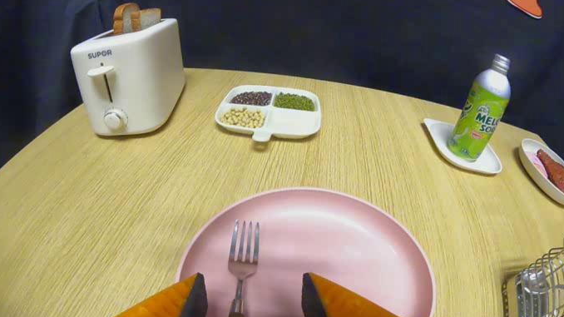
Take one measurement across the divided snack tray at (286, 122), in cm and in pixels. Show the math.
Actual span: about 16.2 cm
Edges: (215, 113), (320, 113)
Apparent span = 320 - 215 = 105 px
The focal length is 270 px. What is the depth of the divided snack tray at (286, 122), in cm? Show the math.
Distance from the camera = focal length * actual span / apparent span = 270 * 16.2 / 105 = 41.7 cm
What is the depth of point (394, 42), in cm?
49.5
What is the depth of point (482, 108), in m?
0.28
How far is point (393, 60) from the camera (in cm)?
52.8
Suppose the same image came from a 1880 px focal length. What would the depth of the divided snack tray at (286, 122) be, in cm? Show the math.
Distance from the camera = focal length * actual span / apparent span = 1880 * 16.2 / 105 = 290.1 cm
